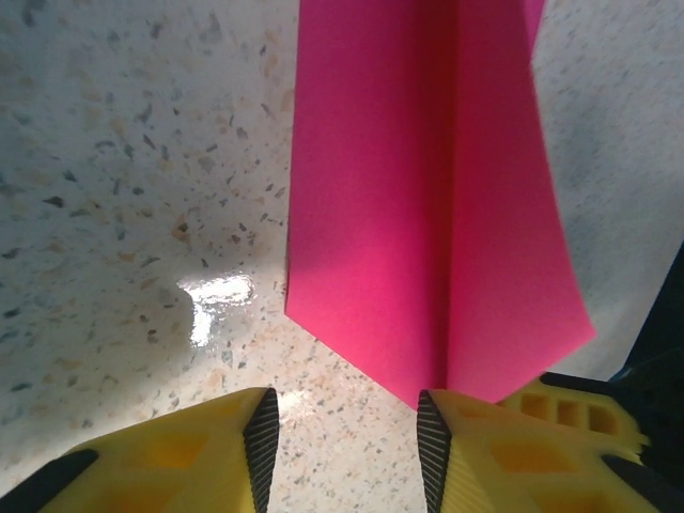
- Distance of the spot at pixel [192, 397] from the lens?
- approximately 10.5cm
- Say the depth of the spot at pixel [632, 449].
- approximately 14.7cm
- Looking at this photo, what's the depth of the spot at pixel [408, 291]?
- approximately 14.3cm
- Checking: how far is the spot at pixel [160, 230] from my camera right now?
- approximately 8.5cm
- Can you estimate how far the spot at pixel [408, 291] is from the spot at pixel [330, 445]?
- approximately 6.6cm
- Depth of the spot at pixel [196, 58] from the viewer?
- approximately 7.7cm
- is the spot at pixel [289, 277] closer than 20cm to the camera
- yes
